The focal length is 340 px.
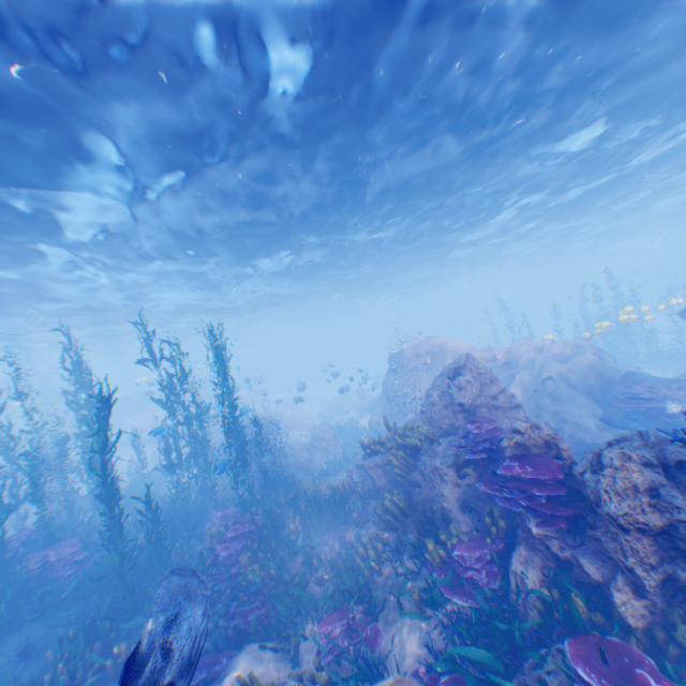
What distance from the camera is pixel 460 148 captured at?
1386 cm

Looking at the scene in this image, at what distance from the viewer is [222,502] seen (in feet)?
42.9

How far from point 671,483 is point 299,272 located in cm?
2513

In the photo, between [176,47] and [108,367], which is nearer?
[176,47]

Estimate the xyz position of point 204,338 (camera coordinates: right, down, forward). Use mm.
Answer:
(-21385, -743, 52844)

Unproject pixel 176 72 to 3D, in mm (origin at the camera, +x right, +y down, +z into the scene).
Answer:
(-3882, -6303, 7988)

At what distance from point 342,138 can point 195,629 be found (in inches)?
514

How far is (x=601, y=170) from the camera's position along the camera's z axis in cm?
1931

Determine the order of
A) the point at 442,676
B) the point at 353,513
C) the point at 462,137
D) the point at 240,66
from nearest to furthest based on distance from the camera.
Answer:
the point at 442,676 → the point at 240,66 → the point at 353,513 → the point at 462,137

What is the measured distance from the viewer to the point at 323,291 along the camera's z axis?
3619cm

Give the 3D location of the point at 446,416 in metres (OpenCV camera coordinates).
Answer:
(3.04, 2.16, 10.07)

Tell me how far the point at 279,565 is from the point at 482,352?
1427cm

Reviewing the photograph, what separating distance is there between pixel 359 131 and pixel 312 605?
13633mm

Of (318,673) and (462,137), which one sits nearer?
(318,673)

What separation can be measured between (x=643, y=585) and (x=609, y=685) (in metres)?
1.33

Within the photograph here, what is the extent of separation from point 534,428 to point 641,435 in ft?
5.10

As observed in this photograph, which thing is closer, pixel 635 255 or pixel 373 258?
pixel 373 258

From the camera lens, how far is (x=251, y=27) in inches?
288

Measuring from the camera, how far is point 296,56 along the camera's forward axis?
8219 millimetres

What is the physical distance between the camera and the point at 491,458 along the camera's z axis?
7.27 metres

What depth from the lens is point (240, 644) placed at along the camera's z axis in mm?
7340

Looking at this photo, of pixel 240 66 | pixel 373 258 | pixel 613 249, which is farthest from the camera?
pixel 613 249

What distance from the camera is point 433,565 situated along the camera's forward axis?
22.6 feet
